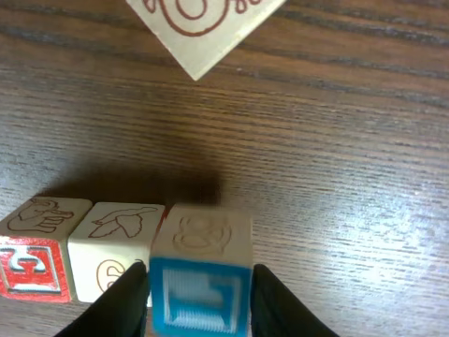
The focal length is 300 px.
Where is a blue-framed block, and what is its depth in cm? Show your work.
Location: (198, 289)
Endpoints: (152, 296), (247, 299)
Size in the image = sqrt((247 - 152)^2 + (299 - 296)^2) = 95 px
Actual size ≈ 2.9 cm
Distance = focal length * actual size / size in the image = 300 * 2.9 / 95 = 9.2 cm
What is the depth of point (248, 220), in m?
0.108
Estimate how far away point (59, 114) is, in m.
0.120
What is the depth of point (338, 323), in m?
0.148
